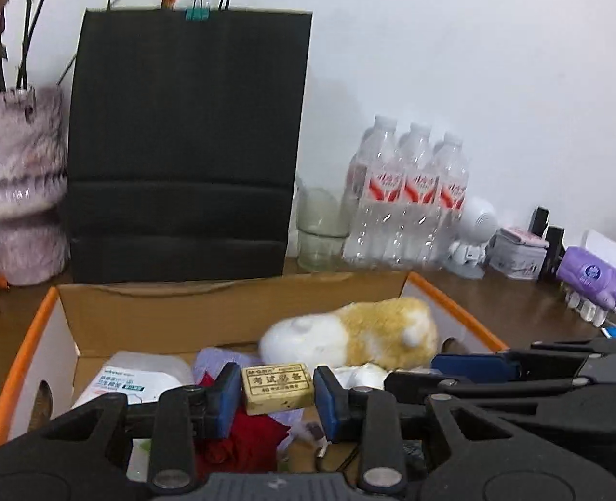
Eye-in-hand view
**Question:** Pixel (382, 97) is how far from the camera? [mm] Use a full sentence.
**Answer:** Relative to the camera, pixel (382, 97) sits at a depth of 502 millimetres.

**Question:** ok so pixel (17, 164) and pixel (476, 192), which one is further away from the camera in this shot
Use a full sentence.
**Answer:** Depth comparison of pixel (17, 164) and pixel (476, 192): the farther is pixel (476, 192).

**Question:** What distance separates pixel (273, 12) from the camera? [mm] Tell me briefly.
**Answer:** The scene depth at pixel (273, 12) is 320 millimetres.

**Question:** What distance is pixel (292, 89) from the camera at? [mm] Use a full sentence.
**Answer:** As far as I can tell, pixel (292, 89) is 353 millimetres from the camera.

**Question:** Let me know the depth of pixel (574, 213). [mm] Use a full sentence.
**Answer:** From the viewpoint of this photo, pixel (574, 213) is 713 millimetres away.

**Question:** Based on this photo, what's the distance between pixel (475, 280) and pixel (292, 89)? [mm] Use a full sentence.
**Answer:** Measured in 3D, the distance from pixel (475, 280) to pixel (292, 89) is 425 millimetres.

